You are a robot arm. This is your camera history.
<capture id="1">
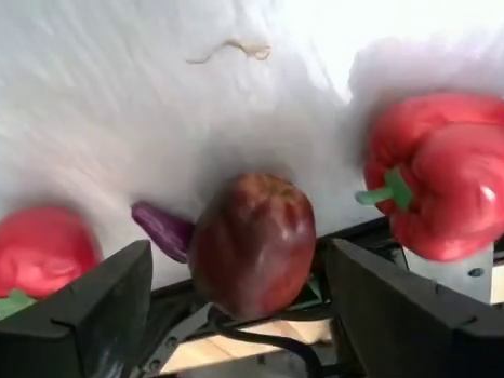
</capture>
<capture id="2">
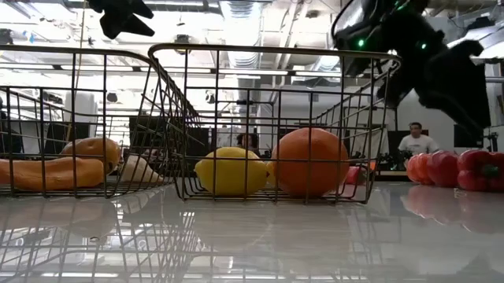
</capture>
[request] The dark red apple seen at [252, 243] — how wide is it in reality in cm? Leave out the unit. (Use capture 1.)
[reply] 7.2
